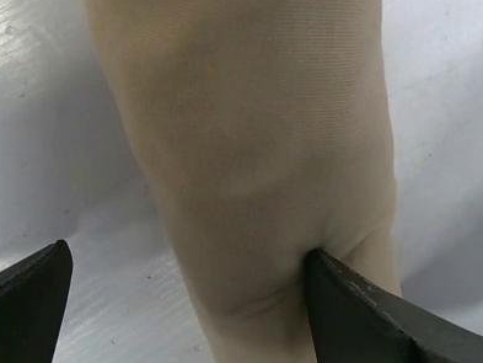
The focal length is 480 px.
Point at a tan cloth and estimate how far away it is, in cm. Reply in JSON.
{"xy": [236, 20], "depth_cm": 12.5}
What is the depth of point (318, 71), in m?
0.132
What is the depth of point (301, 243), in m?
0.149
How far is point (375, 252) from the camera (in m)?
0.166
